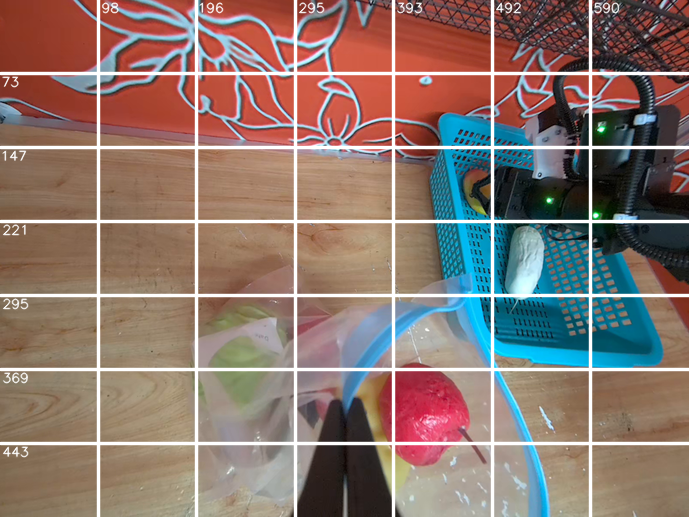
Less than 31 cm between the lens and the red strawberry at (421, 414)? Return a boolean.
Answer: True
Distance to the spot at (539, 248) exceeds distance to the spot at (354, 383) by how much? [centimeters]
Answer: It's 37.3 cm farther away.
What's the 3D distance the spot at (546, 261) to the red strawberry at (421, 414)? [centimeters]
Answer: Just about 45.8 cm.
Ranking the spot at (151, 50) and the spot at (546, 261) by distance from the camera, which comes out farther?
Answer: I think the spot at (546, 261).
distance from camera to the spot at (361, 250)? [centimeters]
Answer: 44.5 cm.
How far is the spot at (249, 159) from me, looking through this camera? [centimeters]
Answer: Roughly 46.4 cm.
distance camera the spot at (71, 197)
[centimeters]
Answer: The depth is 37.2 cm.
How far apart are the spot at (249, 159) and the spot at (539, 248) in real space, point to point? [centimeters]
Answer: Straight line: 48.4 cm.
